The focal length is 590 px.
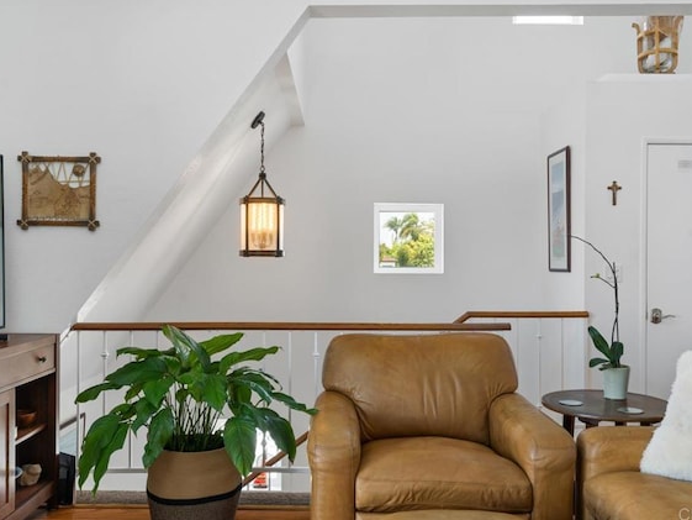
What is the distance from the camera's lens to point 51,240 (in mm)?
2888

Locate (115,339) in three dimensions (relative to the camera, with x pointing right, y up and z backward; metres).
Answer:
(-1.97, -0.67, -5.02)

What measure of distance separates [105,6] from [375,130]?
2670mm

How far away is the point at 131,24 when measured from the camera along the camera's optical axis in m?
2.84

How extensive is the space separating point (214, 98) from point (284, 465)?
130 inches

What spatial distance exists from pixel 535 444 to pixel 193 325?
5.89ft

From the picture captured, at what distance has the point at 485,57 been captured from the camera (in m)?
5.08

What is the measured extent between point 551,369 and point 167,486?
3416mm

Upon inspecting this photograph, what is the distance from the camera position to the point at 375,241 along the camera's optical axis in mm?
5161

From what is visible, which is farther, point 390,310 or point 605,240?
point 390,310

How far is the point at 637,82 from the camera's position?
4.13 meters

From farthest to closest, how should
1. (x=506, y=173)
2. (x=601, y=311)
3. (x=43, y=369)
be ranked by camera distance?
(x=506, y=173) → (x=601, y=311) → (x=43, y=369)

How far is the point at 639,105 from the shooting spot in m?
4.13

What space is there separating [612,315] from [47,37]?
3.85 metres

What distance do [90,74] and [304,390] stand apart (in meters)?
3.19

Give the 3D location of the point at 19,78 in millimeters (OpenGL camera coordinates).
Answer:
(-1593, 884, -2863)

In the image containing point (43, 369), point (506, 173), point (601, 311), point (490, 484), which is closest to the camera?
point (490, 484)

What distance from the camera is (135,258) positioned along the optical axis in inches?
139

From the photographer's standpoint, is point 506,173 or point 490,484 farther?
point 506,173

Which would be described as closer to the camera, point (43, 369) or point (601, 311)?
point (43, 369)

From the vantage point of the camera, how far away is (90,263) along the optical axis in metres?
2.89

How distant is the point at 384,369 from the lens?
9.21ft

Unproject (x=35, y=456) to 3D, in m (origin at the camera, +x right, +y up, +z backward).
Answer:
(-1.50, -0.95, -2.84)
